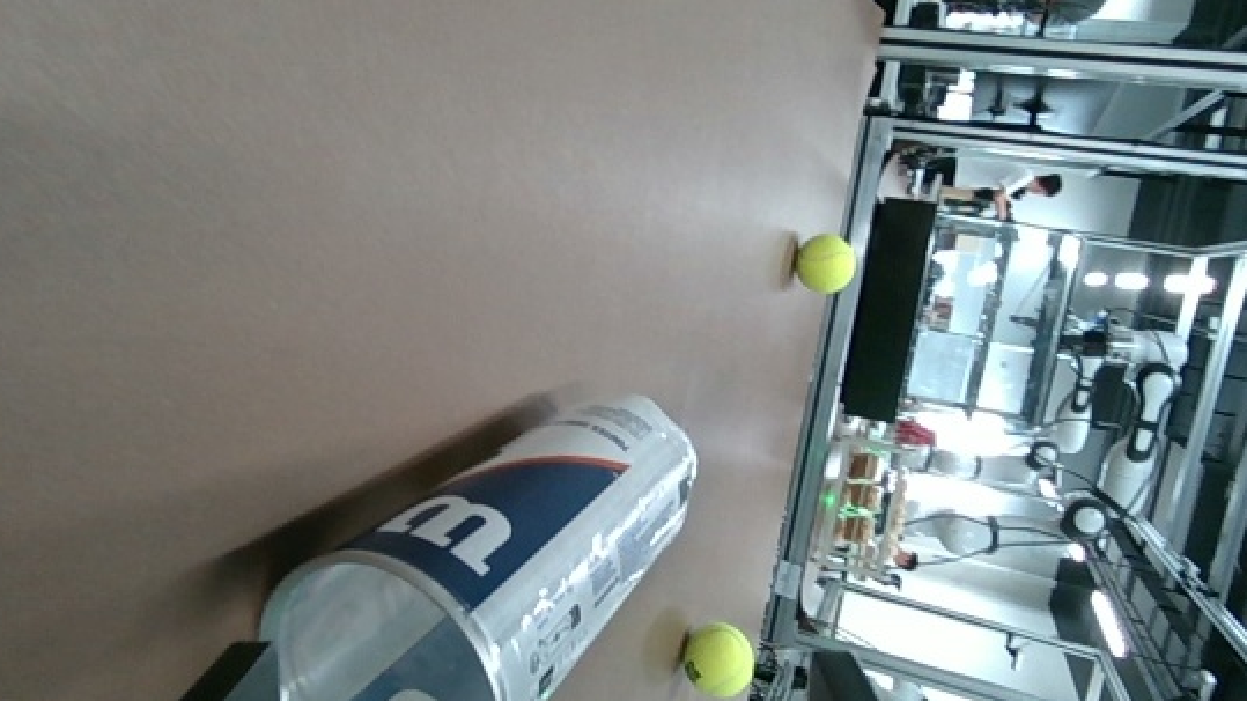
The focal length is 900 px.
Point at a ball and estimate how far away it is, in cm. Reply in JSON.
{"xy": [720, 653], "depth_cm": 83.8}
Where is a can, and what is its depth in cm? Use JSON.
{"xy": [426, 635], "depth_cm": 25.2}
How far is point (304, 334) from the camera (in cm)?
24.0
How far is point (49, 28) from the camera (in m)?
0.16
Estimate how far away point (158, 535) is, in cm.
20.4
